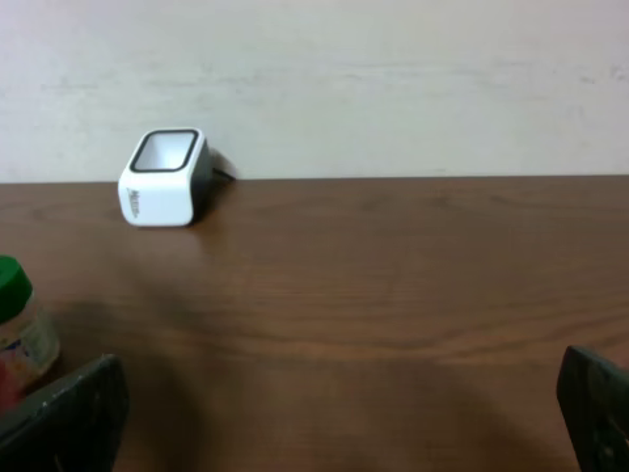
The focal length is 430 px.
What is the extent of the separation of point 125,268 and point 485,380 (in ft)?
1.18

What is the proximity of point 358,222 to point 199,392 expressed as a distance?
0.26 m

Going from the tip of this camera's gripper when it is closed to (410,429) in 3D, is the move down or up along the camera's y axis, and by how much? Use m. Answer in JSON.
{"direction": "down", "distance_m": 0.087}

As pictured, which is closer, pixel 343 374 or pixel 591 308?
pixel 343 374

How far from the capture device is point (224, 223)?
51.9cm

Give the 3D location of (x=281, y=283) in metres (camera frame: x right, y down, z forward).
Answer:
(-0.031, 0.045, 0.406)

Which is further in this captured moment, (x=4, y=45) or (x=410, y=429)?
(x=4, y=45)

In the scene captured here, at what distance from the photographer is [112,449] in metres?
0.09

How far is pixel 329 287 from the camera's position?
1.292ft

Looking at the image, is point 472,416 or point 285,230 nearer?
point 472,416

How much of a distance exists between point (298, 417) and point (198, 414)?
67 mm

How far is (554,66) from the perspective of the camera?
50.0 cm

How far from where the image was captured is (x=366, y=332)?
0.34 meters

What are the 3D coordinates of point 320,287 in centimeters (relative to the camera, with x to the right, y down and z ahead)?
(0.6, 4.8, 39.5)

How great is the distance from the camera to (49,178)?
2.228 feet

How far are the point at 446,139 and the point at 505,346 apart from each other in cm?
32.9

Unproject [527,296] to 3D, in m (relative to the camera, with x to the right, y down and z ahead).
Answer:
(0.186, 0.053, 0.361)

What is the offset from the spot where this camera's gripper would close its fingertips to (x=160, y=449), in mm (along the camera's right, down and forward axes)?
(-100, 98, 173)

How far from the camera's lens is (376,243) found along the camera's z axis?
455 mm

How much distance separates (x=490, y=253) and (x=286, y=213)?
0.24 metres

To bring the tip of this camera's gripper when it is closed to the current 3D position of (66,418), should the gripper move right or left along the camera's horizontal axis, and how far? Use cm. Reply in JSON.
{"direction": "left", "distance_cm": 4.8}

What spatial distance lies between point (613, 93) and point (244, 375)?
1.781ft

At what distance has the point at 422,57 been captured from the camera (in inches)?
20.34

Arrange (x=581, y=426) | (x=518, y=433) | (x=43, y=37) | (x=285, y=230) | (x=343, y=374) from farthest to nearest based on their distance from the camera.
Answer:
(x=43, y=37) → (x=285, y=230) → (x=343, y=374) → (x=518, y=433) → (x=581, y=426)

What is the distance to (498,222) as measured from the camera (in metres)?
0.47

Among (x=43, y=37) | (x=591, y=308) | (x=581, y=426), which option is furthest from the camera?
(x=43, y=37)

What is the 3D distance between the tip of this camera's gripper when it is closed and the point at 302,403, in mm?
209
